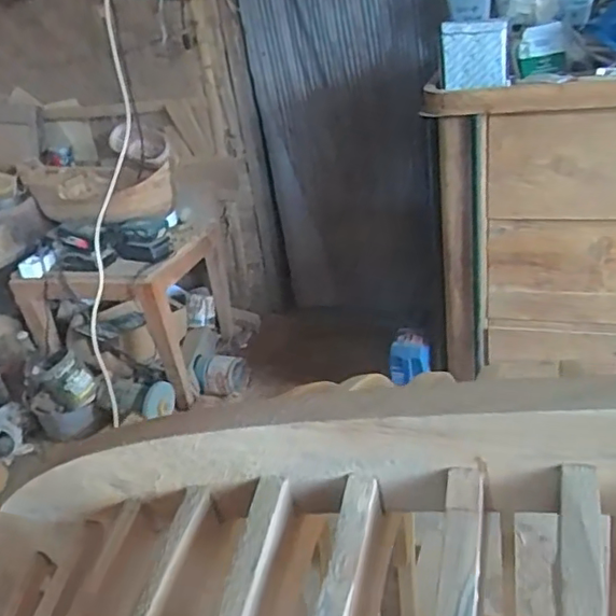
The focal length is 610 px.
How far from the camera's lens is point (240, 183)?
1.86m

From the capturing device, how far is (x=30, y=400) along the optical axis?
166.2cm

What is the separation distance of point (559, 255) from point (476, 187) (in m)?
0.22

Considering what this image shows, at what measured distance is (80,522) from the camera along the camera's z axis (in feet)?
2.00

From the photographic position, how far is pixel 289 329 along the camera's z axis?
6.883 ft

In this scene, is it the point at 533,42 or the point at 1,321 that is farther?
the point at 1,321

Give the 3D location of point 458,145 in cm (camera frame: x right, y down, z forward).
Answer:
(29.7, -32.0, 117.6)

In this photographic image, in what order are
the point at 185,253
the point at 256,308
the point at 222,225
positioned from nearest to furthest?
1. the point at 185,253
2. the point at 222,225
3. the point at 256,308

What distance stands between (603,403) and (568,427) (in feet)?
0.09

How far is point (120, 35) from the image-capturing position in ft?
5.79

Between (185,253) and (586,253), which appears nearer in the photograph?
(586,253)

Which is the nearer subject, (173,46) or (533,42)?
(533,42)

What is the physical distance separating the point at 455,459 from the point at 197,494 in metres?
0.22

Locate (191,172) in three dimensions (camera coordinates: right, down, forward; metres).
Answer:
(-0.368, -0.429, 1.940)

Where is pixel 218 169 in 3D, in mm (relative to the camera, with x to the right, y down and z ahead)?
(-276, -428, 1886)

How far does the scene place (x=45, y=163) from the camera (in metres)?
1.84

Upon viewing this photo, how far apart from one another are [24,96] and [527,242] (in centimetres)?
163.0

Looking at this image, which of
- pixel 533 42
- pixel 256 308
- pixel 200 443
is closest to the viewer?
pixel 200 443

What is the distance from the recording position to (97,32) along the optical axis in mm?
1755

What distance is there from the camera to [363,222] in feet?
6.16

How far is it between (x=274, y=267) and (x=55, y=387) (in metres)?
0.75

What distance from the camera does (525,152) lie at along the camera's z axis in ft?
3.66

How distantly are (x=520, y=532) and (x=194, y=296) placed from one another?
1.16 m
